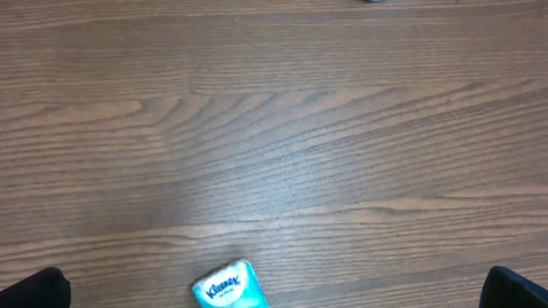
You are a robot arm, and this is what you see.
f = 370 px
In camera coordinates, pixel (192, 166) has a depth of 34.8 centimetres.
The estimated depth of pixel (443, 223) from the camera is 38.1 centimetres.
By my estimate, pixel (524, 25) is 45.3 centimetres from the camera.
In this photo, of pixel (112, 89) and pixel (322, 1), the more distant one is pixel (322, 1).
